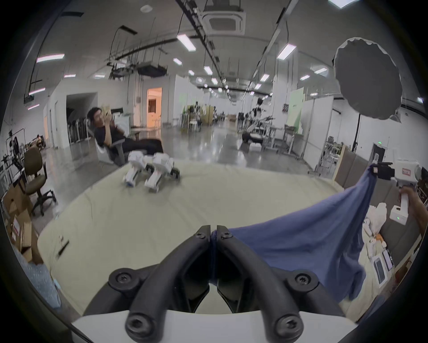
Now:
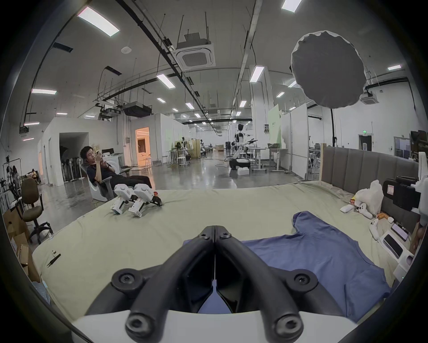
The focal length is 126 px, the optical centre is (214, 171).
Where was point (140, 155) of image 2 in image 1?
[149, 115]
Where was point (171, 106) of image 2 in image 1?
[187, 68]
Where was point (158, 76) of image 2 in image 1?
[178, 36]
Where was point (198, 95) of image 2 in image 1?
[218, 61]
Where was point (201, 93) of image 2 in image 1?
[222, 59]
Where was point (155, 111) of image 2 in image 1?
[171, 72]
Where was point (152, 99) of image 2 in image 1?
[169, 59]
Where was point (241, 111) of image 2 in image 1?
[261, 85]
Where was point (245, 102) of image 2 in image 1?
[267, 76]
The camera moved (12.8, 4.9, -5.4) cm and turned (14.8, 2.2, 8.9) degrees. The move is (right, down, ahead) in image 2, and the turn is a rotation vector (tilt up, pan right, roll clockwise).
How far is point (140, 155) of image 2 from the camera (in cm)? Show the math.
Match in image 1: (149, 115)
Lens distortion: too large to triangulate
Depth ≈ 665.3 cm
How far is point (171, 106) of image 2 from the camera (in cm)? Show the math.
Match in image 1: (187, 68)
Lens distortion: too large to triangulate
Depth ≈ 692.4 cm
